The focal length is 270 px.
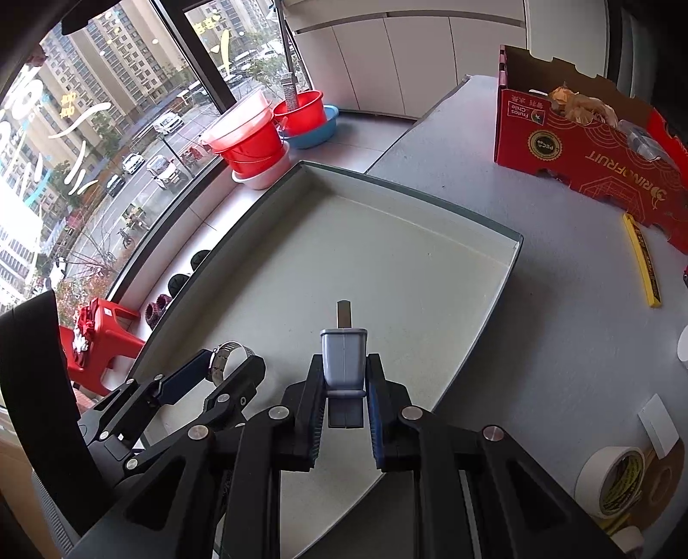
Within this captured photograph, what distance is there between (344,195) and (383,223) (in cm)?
5.1

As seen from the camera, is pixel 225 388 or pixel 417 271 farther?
pixel 417 271

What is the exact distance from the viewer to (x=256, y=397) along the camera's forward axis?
0.169 m

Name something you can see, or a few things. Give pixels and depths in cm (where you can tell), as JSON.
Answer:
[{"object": "hose clamp", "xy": [226, 350], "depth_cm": 17.7}, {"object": "yellow strip", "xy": [642, 264]}, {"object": "tray", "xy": [413, 193], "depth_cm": 17.5}, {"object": "red carton", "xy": [580, 150]}, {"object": "plug adapter", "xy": [344, 361], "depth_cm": 9.0}, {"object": "tape roll", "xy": [615, 479]}]

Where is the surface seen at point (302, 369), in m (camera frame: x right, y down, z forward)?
(-0.030, 0.050, 0.171)

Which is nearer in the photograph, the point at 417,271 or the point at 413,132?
the point at 417,271

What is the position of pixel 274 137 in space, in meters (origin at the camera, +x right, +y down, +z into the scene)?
(-0.332, -0.712, 1.026)

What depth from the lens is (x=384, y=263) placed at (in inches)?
7.51

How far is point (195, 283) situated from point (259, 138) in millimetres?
1046

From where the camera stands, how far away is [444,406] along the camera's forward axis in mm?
140

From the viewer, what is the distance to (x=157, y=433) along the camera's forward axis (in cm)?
16.5

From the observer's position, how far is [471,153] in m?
0.225

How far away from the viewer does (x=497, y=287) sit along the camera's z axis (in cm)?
16.0

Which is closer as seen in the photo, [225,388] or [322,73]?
[225,388]

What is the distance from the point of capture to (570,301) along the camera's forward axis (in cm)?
14.0

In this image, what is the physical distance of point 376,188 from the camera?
197 mm

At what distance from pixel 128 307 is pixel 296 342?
1.412m

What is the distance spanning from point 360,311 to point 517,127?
0.690ft
